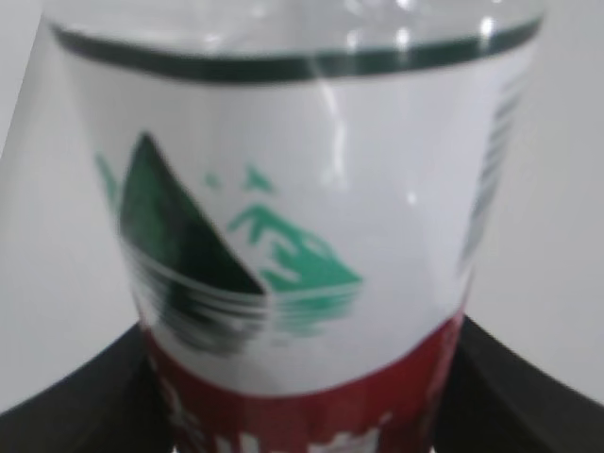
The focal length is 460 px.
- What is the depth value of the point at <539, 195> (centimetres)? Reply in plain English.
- From the lens, the point at <539, 195> is about 25.5 centimetres away.
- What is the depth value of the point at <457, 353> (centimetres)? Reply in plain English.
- From the lens, the point at <457, 353> is about 9.1 centimetres away.
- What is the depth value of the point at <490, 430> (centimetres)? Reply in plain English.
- From the lens, the point at <490, 430> is about 7.7 centimetres away.
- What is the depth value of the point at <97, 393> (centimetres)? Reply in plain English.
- From the lens, the point at <97, 393> is about 7.3 centimetres away.
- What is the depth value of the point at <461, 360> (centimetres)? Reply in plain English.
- From the lens, the point at <461, 360> is about 8.9 centimetres away.
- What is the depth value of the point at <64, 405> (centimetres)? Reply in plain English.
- From the lens, the point at <64, 405> is about 6.9 centimetres away.
